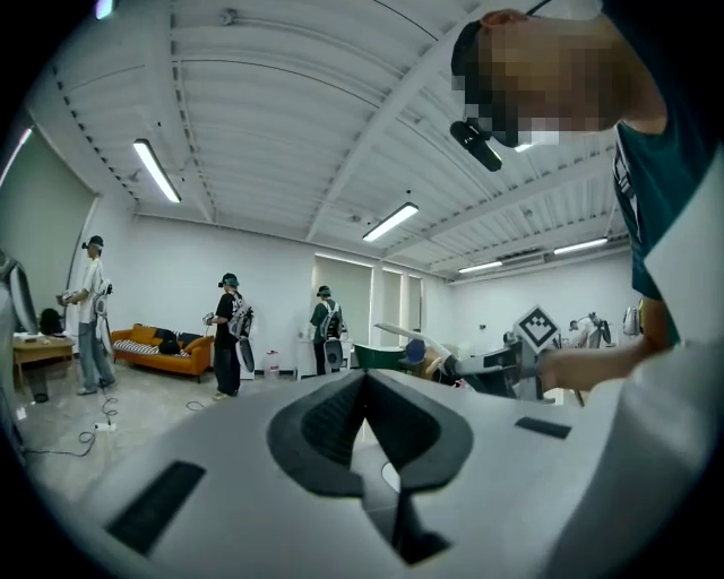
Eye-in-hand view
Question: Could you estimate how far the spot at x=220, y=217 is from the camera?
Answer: 94 in.

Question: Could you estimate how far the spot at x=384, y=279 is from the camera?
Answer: 170 in.

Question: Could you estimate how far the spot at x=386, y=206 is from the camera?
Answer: 92 in.

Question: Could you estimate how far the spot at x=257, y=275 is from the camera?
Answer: 111 in.

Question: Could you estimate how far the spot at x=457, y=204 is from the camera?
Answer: 83 in.

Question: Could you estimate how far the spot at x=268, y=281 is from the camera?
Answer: 114 in.

